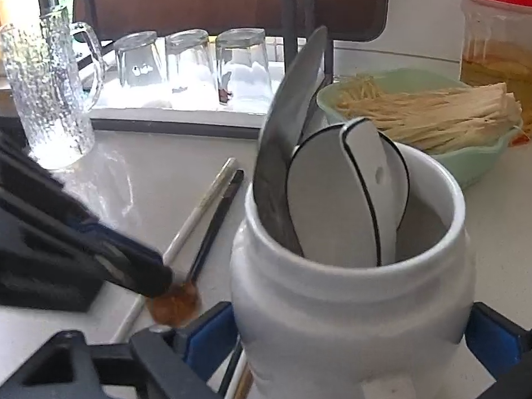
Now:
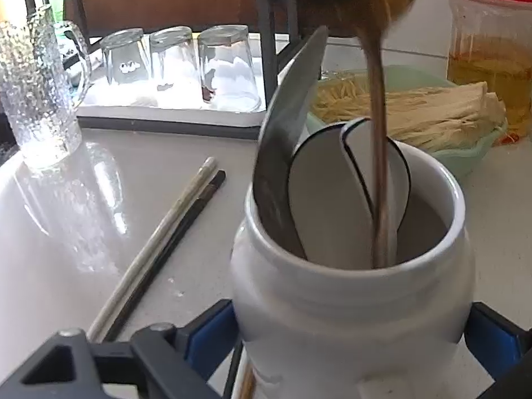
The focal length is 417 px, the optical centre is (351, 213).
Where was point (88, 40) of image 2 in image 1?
[100, 43]
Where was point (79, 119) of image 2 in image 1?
[92, 121]
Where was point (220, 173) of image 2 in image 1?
[239, 173]
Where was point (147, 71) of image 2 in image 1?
[161, 74]
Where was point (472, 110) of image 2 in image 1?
[494, 109]
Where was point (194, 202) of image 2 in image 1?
[219, 201]
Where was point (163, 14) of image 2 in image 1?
[178, 17]
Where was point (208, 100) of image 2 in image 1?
[225, 102]
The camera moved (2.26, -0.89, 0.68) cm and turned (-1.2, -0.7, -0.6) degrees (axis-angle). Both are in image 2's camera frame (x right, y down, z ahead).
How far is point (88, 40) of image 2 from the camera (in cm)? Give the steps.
Match in image 1: (100, 43)
Lens distortion: too large to triangulate
Estimated depth ≈ 41.6 cm
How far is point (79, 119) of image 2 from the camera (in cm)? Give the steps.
Match in image 1: (92, 121)
Lens distortion: too large to triangulate
Estimated depth ≈ 39.7 cm
